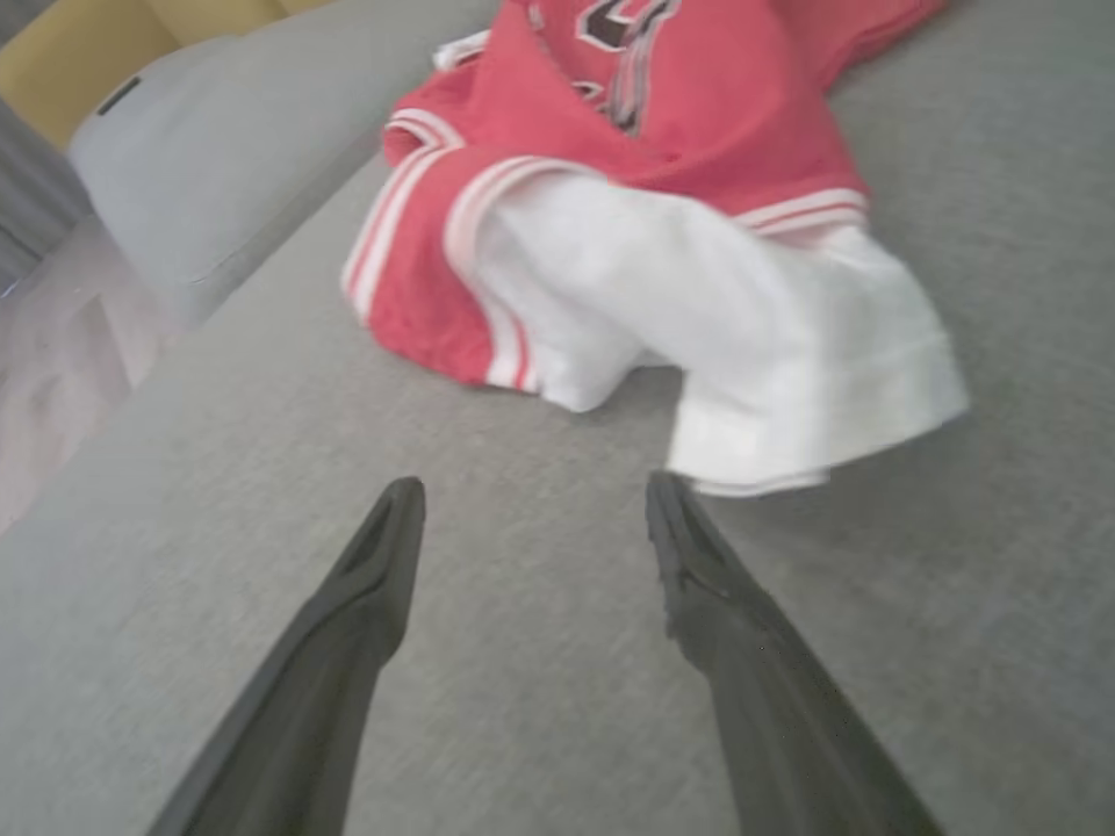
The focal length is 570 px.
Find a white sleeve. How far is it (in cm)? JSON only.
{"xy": [793, 323], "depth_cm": 10.4}
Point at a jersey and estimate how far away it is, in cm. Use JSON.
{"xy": [654, 94], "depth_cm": 16.9}
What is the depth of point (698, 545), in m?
0.085
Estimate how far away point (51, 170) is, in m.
2.681
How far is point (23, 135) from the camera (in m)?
2.562
